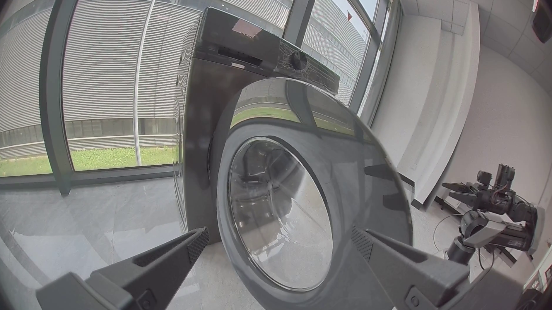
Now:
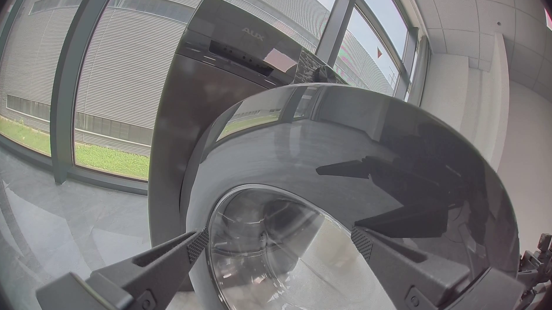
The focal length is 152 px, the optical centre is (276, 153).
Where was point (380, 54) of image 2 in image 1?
[350, 17]
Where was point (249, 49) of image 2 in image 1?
[244, 48]
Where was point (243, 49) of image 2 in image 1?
[240, 49]
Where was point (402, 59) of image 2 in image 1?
[373, 21]
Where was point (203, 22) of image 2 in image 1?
[209, 32]
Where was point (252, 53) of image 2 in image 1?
[246, 50]
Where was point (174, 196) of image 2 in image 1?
[201, 160]
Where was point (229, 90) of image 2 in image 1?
[233, 79]
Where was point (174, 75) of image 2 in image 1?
[194, 74]
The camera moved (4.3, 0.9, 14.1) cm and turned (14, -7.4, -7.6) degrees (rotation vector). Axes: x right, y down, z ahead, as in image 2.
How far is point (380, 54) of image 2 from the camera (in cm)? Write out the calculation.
Same point in image 1: (350, 17)
Lens distortion: too large to triangulate
Estimated depth ~ 127.4 cm
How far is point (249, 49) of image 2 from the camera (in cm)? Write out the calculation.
Same point in image 1: (244, 48)
Lens distortion: too large to triangulate
Estimated depth ~ 22.7 cm
